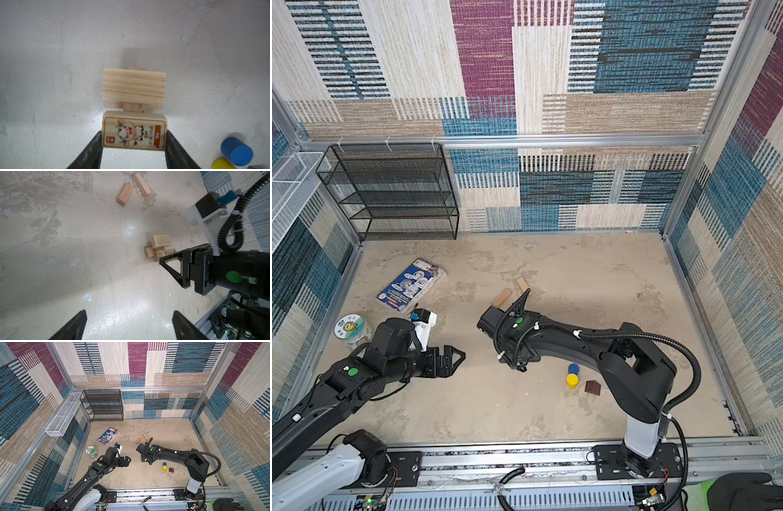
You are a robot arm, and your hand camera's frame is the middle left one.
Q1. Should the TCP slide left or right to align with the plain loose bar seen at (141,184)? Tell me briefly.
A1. Easy: right.

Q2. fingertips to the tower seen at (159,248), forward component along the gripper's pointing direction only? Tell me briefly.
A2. 0.174 meters ahead.

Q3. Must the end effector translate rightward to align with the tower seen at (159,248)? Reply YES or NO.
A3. YES.

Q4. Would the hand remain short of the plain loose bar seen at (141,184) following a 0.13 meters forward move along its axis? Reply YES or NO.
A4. YES.

